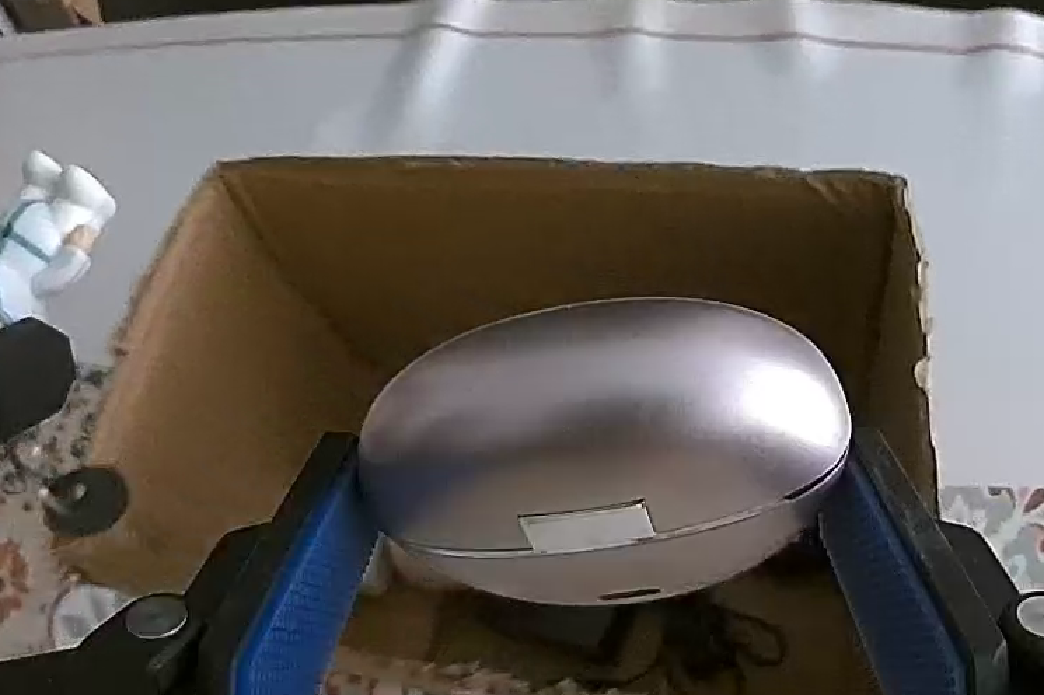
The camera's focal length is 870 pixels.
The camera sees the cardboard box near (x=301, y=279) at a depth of 33.5 cm.
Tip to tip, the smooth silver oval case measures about 5.8 cm.
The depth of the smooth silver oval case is 9.0 cm.
